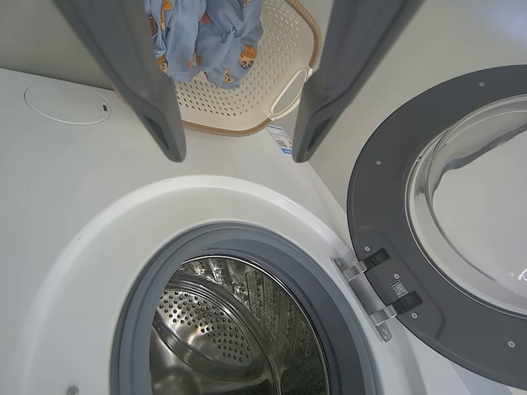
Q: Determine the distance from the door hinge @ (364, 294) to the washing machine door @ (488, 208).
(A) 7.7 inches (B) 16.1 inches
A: (A) 7.7 inches
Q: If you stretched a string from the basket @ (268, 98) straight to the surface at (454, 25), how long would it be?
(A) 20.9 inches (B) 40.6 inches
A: (A) 20.9 inches
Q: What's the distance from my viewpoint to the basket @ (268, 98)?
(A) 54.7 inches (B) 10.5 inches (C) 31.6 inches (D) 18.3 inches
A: (D) 18.3 inches
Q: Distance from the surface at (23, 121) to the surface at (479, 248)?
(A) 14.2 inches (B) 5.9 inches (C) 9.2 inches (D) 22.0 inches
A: (D) 22.0 inches
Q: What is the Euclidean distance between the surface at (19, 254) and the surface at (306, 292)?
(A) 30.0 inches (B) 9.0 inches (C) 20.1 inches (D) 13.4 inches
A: (D) 13.4 inches
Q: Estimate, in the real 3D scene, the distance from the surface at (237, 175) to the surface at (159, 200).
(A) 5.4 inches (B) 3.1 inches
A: (A) 5.4 inches
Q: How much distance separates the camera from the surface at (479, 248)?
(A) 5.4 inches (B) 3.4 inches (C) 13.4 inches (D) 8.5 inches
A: (C) 13.4 inches
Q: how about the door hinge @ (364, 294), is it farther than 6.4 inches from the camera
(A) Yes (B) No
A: (A) Yes
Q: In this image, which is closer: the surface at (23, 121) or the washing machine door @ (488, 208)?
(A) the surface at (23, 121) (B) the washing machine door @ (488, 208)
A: (A) the surface at (23, 121)
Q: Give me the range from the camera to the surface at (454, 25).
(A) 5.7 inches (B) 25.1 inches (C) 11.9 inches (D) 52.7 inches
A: (B) 25.1 inches
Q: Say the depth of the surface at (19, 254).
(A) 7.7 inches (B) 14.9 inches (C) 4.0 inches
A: (A) 7.7 inches
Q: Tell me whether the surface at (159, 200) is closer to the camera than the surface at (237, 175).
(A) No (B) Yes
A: (B) Yes
